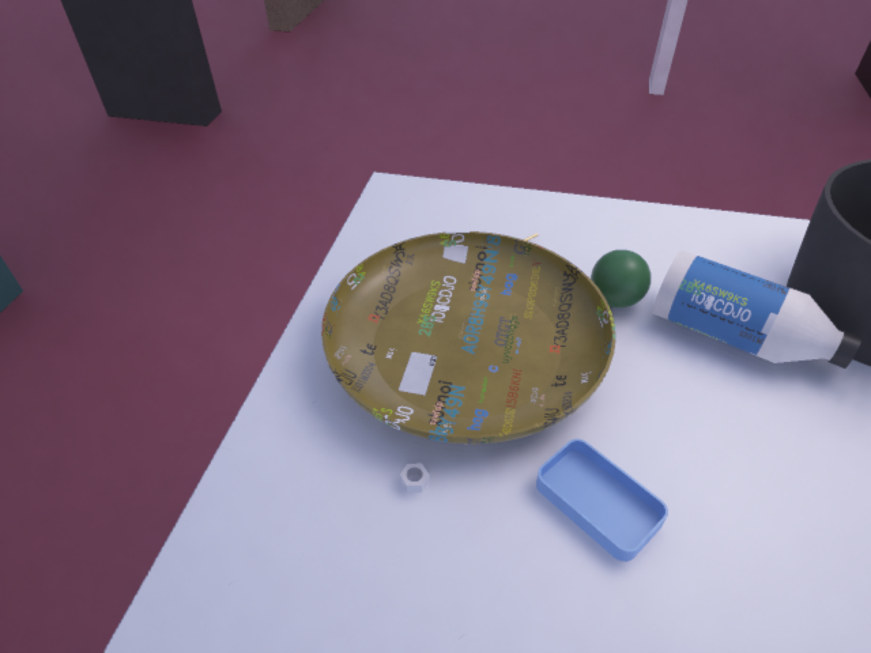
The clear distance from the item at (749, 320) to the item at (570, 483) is 16.6 centimeters.
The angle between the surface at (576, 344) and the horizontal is 22°.
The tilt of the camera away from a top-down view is 45°.
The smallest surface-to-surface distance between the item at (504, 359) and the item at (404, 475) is 1.9 centimeters.
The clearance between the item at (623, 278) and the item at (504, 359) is 0.5 centimeters.
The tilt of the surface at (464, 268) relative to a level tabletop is 22°.
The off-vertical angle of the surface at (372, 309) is 68°.
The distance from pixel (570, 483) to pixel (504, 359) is 13.3 centimeters.
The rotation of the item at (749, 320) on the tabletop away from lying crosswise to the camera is 35°.
